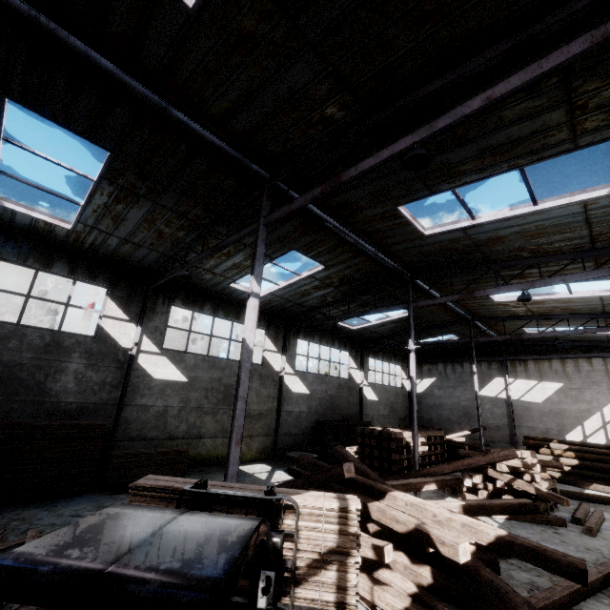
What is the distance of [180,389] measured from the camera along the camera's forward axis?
1345 cm

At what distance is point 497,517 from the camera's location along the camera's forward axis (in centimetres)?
967

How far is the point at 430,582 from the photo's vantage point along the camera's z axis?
4.95 metres

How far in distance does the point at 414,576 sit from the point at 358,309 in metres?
13.1

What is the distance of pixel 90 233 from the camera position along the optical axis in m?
10.5

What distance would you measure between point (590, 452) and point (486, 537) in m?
16.9

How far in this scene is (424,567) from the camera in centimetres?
516

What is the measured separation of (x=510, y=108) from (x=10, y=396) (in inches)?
590

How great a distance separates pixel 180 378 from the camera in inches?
532

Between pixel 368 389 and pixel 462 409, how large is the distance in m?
8.24

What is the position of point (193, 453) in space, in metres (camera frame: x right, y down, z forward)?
(-4.92, 6.51, 13.39)

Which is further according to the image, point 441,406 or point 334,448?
point 441,406

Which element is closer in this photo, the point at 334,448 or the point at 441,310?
the point at 334,448

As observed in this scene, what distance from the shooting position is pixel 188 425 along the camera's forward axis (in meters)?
13.4

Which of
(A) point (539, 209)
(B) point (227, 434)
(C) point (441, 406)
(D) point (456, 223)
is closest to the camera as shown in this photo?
(A) point (539, 209)

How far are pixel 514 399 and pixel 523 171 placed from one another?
21.6 meters

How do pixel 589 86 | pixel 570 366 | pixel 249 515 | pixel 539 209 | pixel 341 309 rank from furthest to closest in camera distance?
pixel 570 366 → pixel 341 309 → pixel 539 209 → pixel 589 86 → pixel 249 515

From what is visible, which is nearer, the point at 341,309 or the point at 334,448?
the point at 334,448

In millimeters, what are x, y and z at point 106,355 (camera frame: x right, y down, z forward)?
(-7600, 1914, 11664)

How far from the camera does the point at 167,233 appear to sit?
415 inches

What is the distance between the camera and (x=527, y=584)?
5.97m

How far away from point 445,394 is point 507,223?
21016mm

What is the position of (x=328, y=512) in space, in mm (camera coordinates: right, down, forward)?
(259, 2303, 3389)
